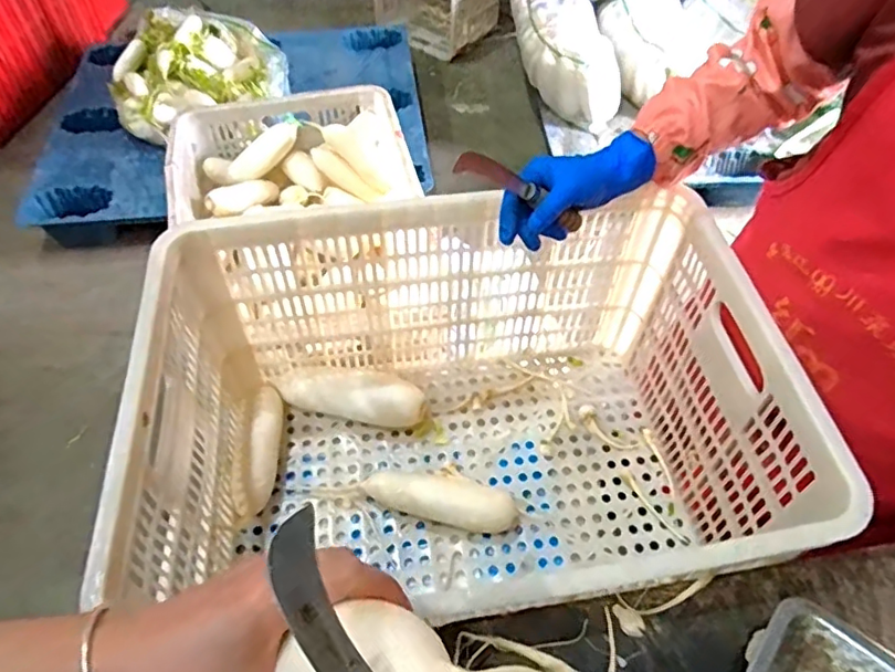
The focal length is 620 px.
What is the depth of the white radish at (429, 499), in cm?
77.1
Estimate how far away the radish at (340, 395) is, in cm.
83.8
